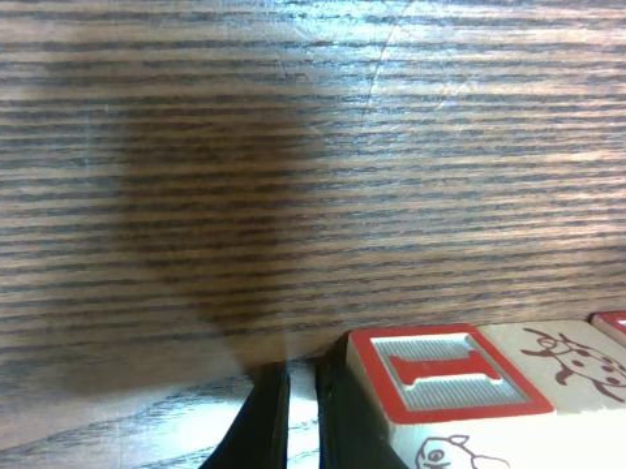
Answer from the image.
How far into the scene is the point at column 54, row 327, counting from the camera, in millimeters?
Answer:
83 mm
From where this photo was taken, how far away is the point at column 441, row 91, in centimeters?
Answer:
8.1 cm
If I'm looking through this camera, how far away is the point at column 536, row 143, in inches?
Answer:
3.5 in
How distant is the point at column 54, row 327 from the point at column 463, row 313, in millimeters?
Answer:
88 mm
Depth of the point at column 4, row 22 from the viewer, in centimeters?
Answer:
6.6 cm
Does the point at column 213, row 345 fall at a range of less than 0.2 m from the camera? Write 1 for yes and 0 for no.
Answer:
1
